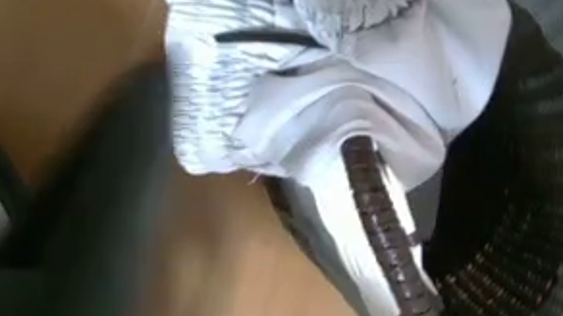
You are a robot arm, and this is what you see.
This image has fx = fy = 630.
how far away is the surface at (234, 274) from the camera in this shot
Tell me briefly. 26.9 inches, roughly.
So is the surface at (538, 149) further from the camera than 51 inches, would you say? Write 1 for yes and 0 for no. 0
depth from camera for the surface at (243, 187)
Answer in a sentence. I'd estimate 26.7 inches.
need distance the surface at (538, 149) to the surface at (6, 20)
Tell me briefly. ~22.7 inches
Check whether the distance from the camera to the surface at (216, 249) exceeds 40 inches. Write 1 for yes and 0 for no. 0
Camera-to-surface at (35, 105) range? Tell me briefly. Looks like 25.2 inches.
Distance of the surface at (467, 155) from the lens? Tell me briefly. About 28.1 inches.
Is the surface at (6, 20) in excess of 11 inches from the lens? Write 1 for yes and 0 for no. 1
